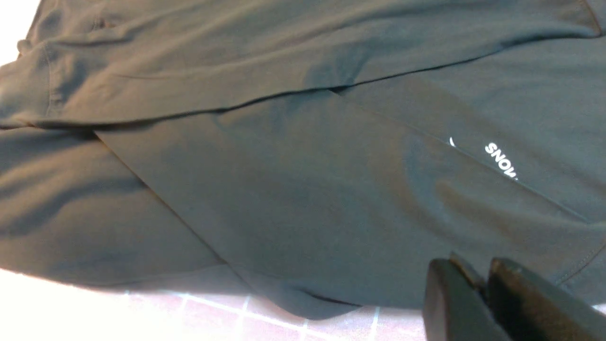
Q: How far is the point at [28, 49] from where the picture was taken?
A: Its depth is about 44.2 centimeters.
Q: How far is the point at [322, 210] from where the picture was taken?
A: Its depth is about 34.6 centimeters.
Q: How far is the point at [422, 102] from where the picture was taken?
A: Its depth is about 37.3 centimeters.
